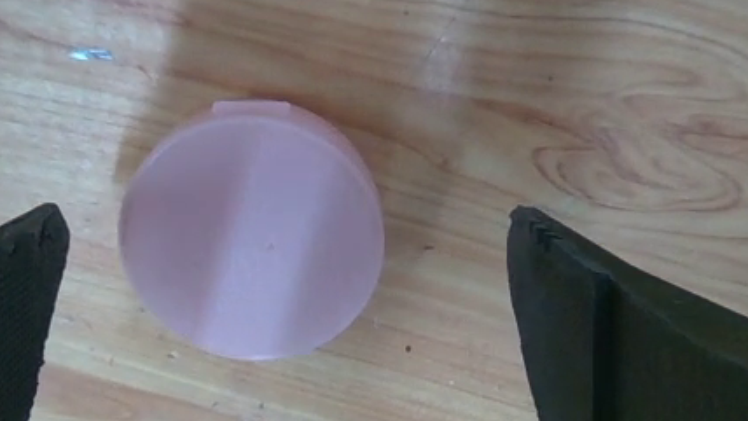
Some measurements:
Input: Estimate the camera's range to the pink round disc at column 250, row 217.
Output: It's 151 millimeters away.
